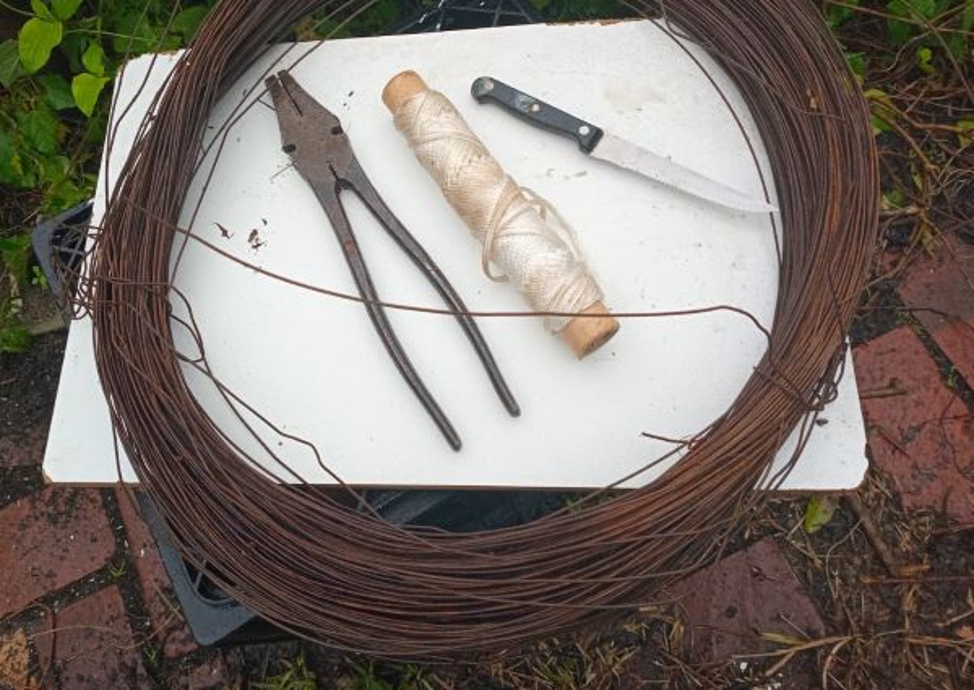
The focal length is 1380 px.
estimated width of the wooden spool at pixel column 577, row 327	30mm
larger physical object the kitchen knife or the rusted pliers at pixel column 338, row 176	the rusted pliers
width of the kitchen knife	16mm
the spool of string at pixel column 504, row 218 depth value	885mm
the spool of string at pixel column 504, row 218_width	46mm
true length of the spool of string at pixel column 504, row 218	217mm
